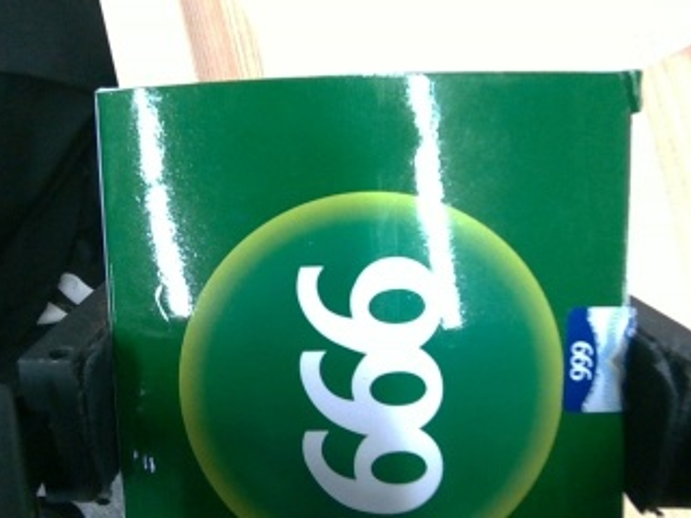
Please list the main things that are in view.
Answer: Green box, black gripper jaws, light wooden surface
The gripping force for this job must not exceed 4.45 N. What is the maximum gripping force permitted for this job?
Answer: The maximum permitted gripping force is 4.45 N.
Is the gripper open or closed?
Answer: The gripper is open, with its jaws apart on either side of an object.
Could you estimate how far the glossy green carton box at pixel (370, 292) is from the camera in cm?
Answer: 6.9 cm
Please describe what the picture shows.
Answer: The picture shows a glossy green box, marked with white digits inside a yellow-green ring, between two black gripper jaws above a light wooden surface.
